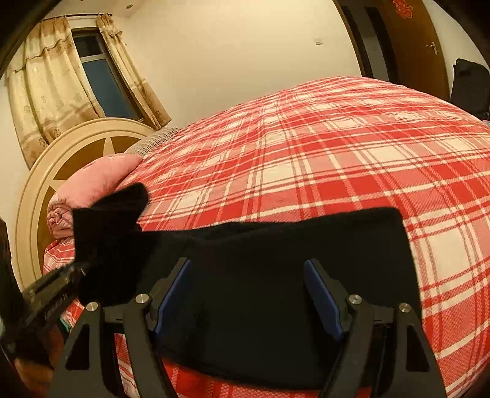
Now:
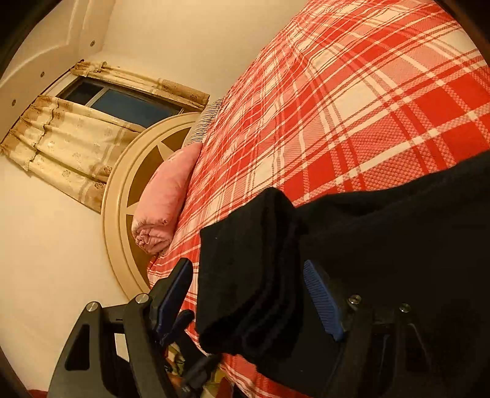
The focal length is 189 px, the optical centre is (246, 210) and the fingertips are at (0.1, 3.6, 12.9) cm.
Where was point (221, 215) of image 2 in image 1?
[139, 222]
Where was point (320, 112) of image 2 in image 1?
[251, 173]
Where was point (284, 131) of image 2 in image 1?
[217, 177]
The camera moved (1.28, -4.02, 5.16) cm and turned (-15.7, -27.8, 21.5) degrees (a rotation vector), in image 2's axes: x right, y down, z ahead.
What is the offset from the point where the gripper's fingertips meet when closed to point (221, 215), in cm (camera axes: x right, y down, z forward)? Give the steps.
In image 1: (139, 222)
Lens distortion: too large to triangulate
Estimated depth ~ 33.8 cm
Right of the camera = (x - centre x) * depth / focal length = (221 - 246) * 33.8 / 189 = -4.5 cm
Down from the camera = (y - centre y) * depth / focal length = (215 - 210) * 33.8 / 189 = 0.9 cm
From the fingertips = (right, down, depth) - fingertips = (-4.5, 0.9, 33.8) - (0.1, 3.6, 12.9) = (-4.6, -2.7, 20.9) cm
If I closed now, would that point be between the fingertips? no
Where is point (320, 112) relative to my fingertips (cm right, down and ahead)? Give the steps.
In image 1: (251, 173)
Lens distortion: too large to triangulate
Estimated depth ~ 18.3 cm
Right of the camera ~ 8.5 cm
Down from the camera ~ -11.3 cm
From the fingertips = (right, down, depth) - fingertips = (8.5, -11.3, 18.3) - (0.1, 3.6, 12.9) = (8.4, -14.9, 5.4) cm
If I closed now, would that point be between the fingertips? no
